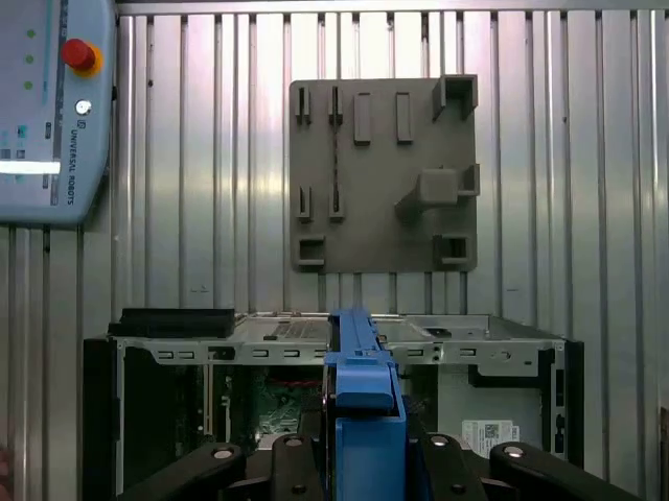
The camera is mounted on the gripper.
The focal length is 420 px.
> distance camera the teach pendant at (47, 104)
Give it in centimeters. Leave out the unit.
44.4
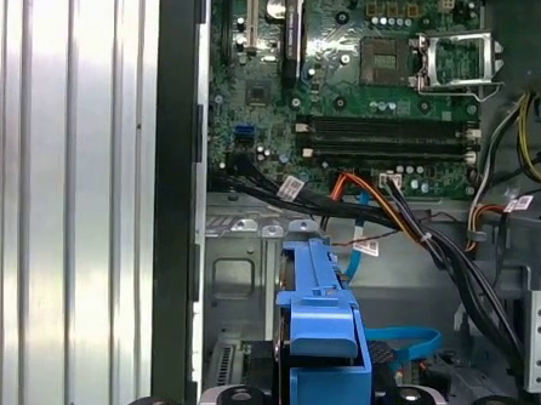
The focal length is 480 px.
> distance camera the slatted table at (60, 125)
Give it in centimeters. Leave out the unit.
42.7
